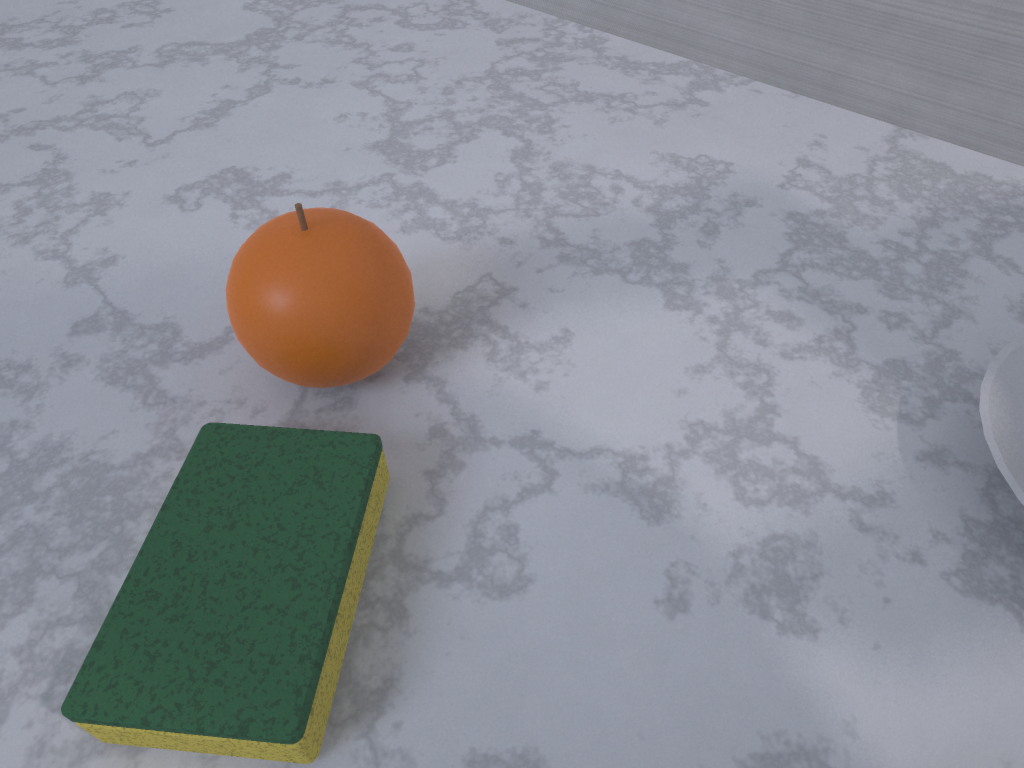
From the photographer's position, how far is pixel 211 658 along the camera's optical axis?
0.19 meters

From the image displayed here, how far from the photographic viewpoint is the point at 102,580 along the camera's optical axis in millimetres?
237

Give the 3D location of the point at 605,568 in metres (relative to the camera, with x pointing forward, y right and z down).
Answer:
(0.239, 0.032, 0.063)

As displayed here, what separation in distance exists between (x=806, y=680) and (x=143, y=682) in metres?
0.19

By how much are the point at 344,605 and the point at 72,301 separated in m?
0.23

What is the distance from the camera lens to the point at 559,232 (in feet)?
1.21

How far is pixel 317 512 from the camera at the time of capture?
0.738 ft

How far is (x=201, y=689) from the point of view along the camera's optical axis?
0.617 feet

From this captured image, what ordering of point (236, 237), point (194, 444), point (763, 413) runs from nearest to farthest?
point (194, 444) < point (763, 413) < point (236, 237)

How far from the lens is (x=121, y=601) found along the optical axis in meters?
0.20

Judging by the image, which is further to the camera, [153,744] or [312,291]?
[312,291]

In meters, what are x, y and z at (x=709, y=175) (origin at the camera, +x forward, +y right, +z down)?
(0.403, 0.113, -0.119)

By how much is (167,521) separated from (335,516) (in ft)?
0.17

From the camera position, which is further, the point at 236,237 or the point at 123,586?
the point at 236,237

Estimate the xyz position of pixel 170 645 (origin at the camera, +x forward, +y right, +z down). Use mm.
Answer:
(196, -95, 73)

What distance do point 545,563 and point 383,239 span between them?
13.5cm

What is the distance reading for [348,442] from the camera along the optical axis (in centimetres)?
24.4

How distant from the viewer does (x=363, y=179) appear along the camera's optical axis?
1.324 ft

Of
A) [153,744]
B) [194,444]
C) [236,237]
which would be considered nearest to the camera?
[153,744]

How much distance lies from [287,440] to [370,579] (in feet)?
0.18

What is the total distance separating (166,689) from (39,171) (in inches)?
14.00

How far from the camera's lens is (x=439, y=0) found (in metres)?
0.59

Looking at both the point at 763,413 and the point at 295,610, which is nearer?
the point at 295,610
